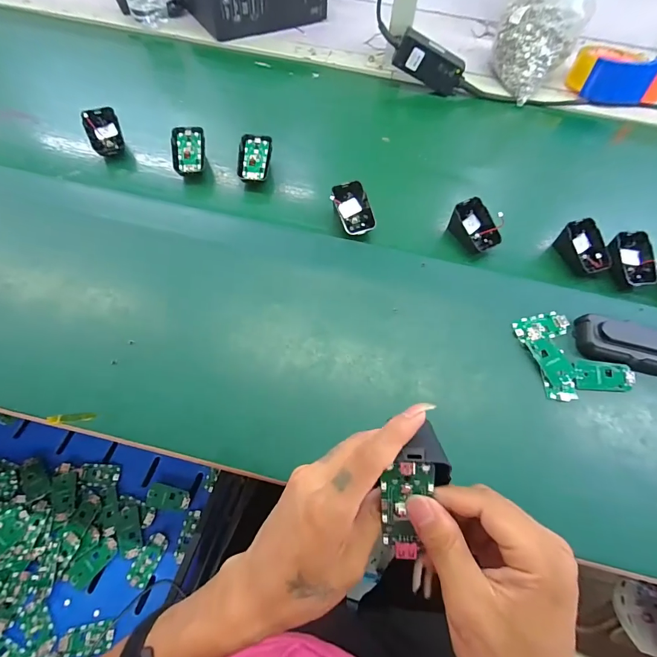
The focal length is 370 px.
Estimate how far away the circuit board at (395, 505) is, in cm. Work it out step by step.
Edge pixels: (406, 461), (406, 560)
Actual size ≈ 6.0 cm
Size in pixels = 560 - 461 = 99 px
Depth = focal length × actual size / size in pixels = 370 × 6.0 / 99 = 22.4 cm
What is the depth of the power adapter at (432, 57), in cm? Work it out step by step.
Edge pixels: (399, 44), (459, 82)
Actual size ≈ 12.0 cm
Size in pixels = √((459 - 399)² + (82 - 44)²) = 71 px
Depth = focal length × actual size / size in pixels = 370 × 12.0 / 71 = 62.5 cm
